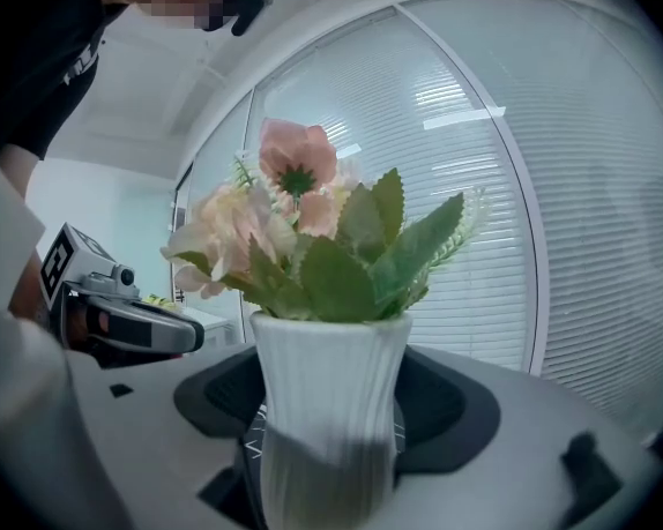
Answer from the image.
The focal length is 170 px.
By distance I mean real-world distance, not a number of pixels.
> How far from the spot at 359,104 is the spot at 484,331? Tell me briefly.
They're about 83.3cm apart.
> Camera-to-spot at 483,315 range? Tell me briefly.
Looks like 34.8cm.
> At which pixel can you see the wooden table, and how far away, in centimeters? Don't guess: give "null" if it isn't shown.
null
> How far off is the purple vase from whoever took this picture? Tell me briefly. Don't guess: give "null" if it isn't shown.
null
